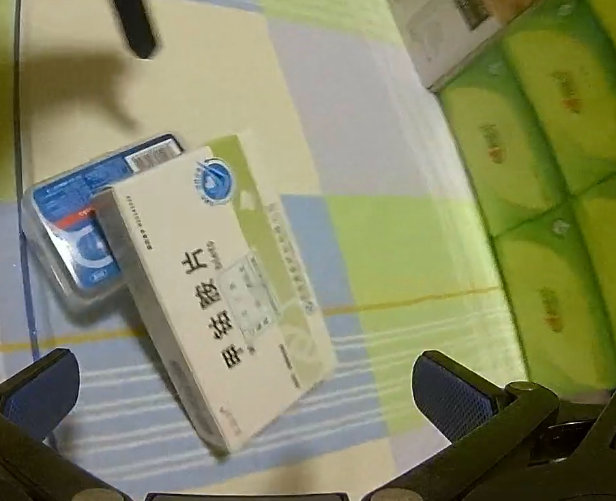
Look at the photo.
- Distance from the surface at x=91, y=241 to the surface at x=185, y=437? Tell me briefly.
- Looks like 92 mm.
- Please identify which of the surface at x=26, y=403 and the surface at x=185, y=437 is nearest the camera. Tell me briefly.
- The surface at x=26, y=403, I think.
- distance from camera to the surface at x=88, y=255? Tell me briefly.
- Estimated at 173 mm.
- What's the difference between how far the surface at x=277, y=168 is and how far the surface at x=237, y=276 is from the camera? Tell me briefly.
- Something like 85 mm.
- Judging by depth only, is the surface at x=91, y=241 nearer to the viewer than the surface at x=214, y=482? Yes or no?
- Yes.
